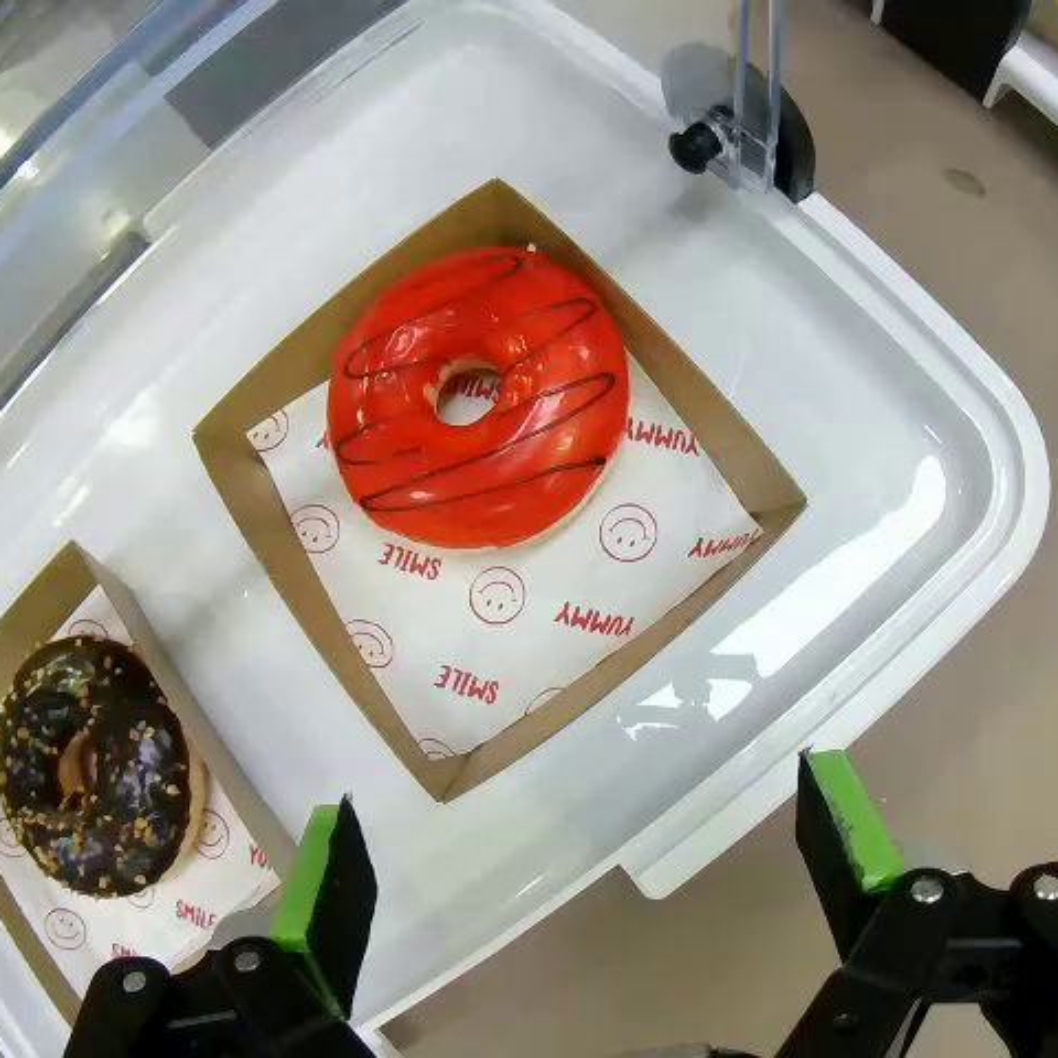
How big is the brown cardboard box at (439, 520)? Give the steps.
Actual size: about 13.8 cm
Opposite edges: (307, 632), (663, 333)
Size in the image = sqrt((663 - 307)^2 + (632 - 333)^2) = 465 px
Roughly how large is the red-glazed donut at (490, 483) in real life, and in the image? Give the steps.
Actual size: about 8.8 cm
Opposite edges: (329, 397), (627, 397)
Size in the image = 627 - 329 = 298 px
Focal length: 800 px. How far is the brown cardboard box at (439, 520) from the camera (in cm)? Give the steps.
Distance = focal length * actual size / size in the image = 800 * 13.8 / 465 = 23.7 cm
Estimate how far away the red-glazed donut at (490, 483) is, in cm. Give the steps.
Distance = focal length * actual size / size in the image = 800 * 8.8 / 298 = 23.6 cm
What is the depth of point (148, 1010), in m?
0.078
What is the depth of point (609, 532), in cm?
24.1
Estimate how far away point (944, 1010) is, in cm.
21.1
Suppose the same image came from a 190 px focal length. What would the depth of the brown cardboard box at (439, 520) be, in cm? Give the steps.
Distance = focal length * actual size / size in the image = 190 * 13.8 / 465 = 5.6 cm
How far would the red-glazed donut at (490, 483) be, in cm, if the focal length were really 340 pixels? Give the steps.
Distance = focal length * actual size / size in the image = 340 * 8.8 / 298 = 10.0 cm
